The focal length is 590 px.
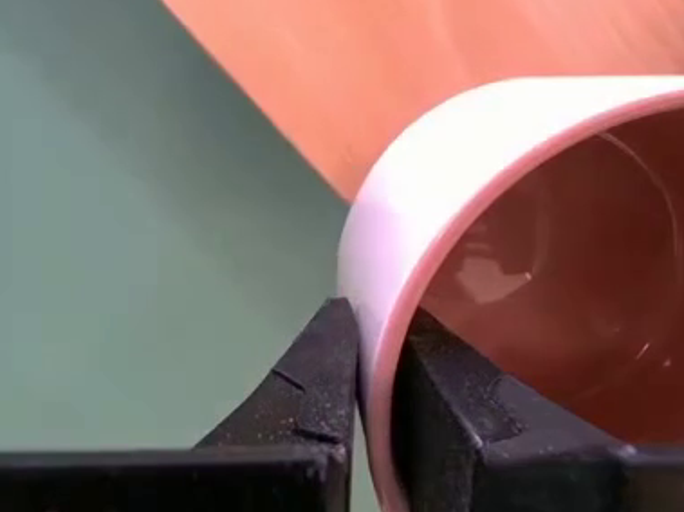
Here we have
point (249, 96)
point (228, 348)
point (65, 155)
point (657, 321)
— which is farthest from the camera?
point (228, 348)

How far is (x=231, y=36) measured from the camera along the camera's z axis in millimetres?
167

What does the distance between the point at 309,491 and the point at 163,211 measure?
0.207 m

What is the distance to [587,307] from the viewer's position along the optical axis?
15.2 centimetres

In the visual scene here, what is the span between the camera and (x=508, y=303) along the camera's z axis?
156mm

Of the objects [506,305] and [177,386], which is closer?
[506,305]

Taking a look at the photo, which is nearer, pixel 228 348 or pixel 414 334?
pixel 414 334

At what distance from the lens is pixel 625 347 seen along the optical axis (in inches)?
5.84

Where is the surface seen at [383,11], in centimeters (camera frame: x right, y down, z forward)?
(1.2, -7.2, 17.0)

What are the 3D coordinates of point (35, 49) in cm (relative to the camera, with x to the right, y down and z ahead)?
(-11.2, -7.5, 20.7)

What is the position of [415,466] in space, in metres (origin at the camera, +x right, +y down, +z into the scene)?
(0.010, 0.030, 0.085)

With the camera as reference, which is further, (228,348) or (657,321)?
(228,348)

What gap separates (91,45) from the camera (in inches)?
8.19

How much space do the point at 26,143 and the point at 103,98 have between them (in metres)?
0.035

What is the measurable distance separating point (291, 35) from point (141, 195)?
94 millimetres

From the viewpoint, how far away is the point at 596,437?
63 mm

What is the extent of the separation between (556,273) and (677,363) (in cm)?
3.4

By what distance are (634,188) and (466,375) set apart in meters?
0.092

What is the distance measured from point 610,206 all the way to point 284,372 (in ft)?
0.345

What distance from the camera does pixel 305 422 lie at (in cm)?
6.3

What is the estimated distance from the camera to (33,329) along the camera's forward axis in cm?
23.8

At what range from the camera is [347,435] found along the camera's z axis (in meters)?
0.062

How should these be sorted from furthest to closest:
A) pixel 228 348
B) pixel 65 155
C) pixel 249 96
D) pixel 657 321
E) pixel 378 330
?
pixel 228 348 > pixel 65 155 > pixel 249 96 > pixel 657 321 > pixel 378 330
